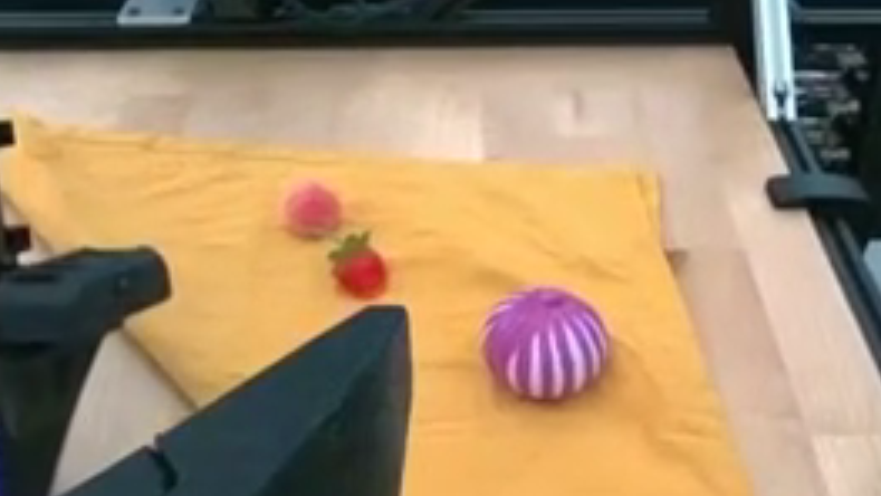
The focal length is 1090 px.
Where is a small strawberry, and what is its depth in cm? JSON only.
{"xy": [353, 263], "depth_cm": 54.5}
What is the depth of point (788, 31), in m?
0.81
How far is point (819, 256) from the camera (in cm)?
59.7
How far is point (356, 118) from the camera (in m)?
0.70
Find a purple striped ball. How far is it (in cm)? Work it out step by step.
Location: (547, 343)
Edges: (484, 345), (607, 345)
Apparent size = 607 - 484 = 123 px
Actual size ≈ 5.5 cm
Distance from the camera = focal length * actual size / apparent size = 1090 * 5.5 / 123 = 48.7 cm
